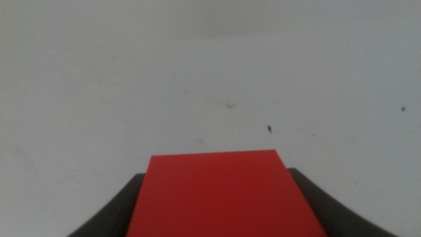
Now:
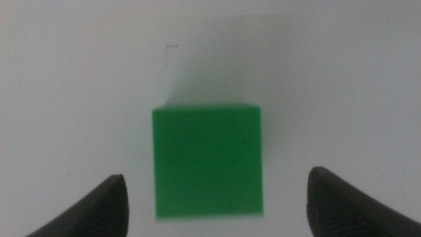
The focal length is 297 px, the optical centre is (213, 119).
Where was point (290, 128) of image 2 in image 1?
out of view
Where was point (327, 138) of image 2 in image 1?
out of view
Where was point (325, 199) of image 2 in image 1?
on the gripper
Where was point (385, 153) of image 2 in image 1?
out of view
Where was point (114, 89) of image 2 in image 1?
out of view
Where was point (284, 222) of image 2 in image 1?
out of view
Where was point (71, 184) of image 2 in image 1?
out of view
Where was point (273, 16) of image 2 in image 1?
out of view
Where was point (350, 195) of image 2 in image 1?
on the gripper
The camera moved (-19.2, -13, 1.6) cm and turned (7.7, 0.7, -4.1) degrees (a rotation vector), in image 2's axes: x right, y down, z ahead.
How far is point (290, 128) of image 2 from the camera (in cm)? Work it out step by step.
Same point in image 1: out of view, so can't triangulate
Depth ≈ 18.1 cm
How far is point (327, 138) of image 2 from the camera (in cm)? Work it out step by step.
Same point in image 1: out of view, so can't triangulate
Depth ≈ 18.2 cm
